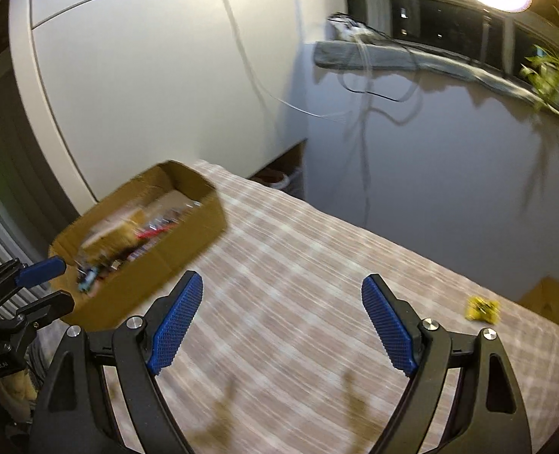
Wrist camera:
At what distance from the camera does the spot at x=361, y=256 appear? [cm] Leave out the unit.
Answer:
25.3
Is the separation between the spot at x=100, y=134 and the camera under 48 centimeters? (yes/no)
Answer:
yes
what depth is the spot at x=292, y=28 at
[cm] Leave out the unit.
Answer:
45.4
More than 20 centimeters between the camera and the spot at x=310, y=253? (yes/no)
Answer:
yes
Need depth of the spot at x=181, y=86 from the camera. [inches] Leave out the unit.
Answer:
13.8
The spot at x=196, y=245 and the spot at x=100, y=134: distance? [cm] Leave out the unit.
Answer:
25.3
